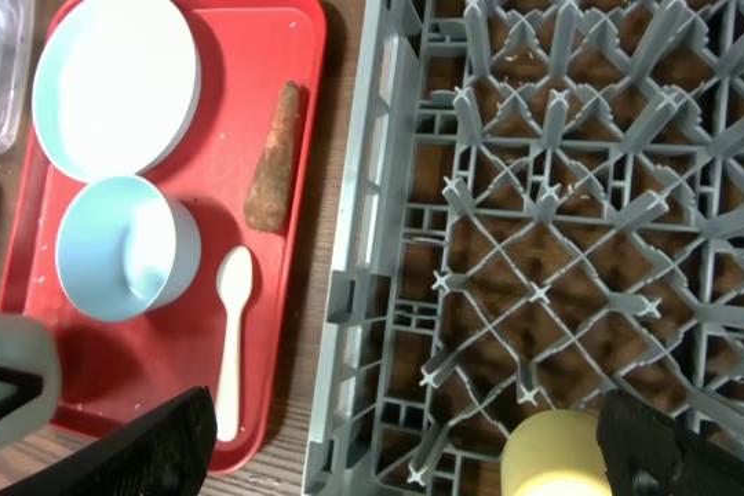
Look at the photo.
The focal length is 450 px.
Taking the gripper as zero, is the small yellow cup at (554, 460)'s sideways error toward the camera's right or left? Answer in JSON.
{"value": "right"}

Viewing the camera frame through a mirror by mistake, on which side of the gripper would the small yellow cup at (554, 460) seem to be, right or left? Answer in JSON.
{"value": "left"}

